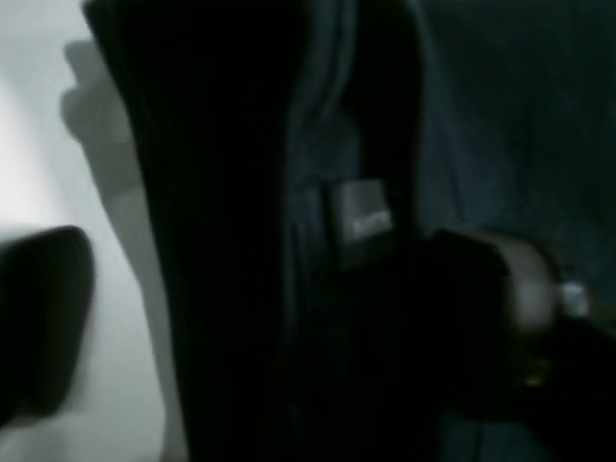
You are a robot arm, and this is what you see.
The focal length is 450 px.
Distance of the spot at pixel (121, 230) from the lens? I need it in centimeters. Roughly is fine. 10
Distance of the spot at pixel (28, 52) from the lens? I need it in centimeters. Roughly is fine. 10
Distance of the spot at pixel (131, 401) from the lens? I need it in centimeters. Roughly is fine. 10
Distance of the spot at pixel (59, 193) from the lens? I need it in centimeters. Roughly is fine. 10
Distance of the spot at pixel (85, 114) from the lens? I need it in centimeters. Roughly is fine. 10
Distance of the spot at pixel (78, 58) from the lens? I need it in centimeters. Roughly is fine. 10
